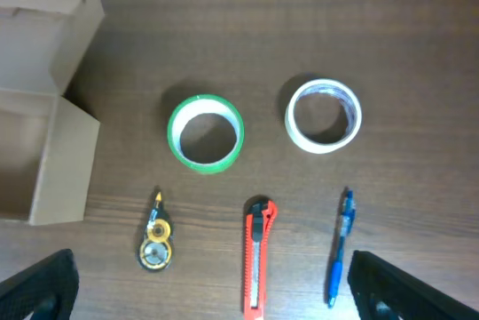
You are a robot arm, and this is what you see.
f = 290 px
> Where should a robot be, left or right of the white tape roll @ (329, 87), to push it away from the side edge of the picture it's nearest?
Right.
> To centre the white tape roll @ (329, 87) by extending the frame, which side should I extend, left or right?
Right.
